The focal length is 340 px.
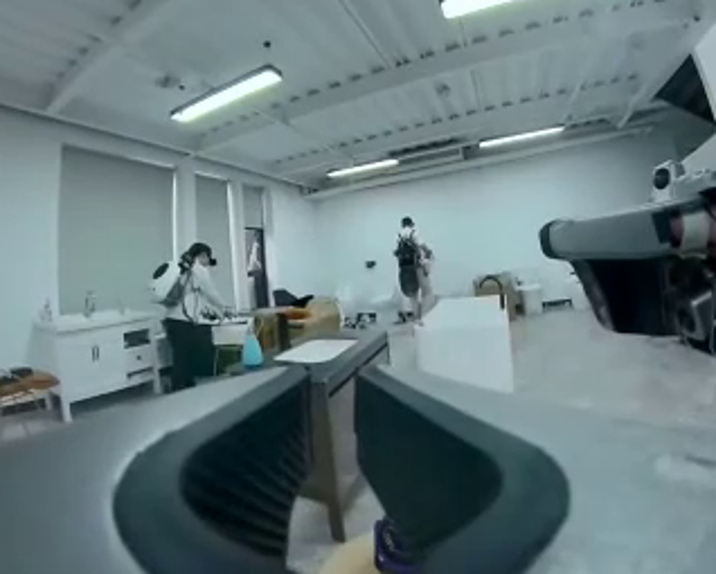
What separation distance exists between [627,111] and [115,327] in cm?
640.5

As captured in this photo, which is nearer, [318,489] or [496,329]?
[318,489]

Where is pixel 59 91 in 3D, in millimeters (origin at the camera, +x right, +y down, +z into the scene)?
(-2457, -1469, 1858)

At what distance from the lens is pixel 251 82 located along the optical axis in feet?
6.781

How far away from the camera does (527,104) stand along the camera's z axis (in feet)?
11.993

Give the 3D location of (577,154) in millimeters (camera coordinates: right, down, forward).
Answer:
(3456, -1874, 4554)

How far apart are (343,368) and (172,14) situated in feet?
6.799

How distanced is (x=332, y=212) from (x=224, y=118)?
279.3cm

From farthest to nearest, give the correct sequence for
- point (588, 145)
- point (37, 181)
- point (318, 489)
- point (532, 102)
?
point (588, 145) > point (532, 102) > point (37, 181) > point (318, 489)

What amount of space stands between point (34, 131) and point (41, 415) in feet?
8.229

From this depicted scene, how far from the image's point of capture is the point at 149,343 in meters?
2.954

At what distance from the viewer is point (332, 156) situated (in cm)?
467.1

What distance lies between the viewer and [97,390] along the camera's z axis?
95.88 inches

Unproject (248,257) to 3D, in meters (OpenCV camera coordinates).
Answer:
(-1.674, -0.411, 5.079)

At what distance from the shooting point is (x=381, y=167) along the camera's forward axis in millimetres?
5099

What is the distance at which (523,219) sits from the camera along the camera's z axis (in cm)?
495.5

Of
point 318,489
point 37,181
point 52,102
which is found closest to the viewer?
point 318,489

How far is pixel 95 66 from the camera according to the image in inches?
63.95

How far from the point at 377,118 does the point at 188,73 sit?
2.326 meters

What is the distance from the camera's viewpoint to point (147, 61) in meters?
1.940

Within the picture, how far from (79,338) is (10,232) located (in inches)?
43.09

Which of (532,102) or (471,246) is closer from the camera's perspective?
(532,102)

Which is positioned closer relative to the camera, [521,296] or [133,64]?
[133,64]
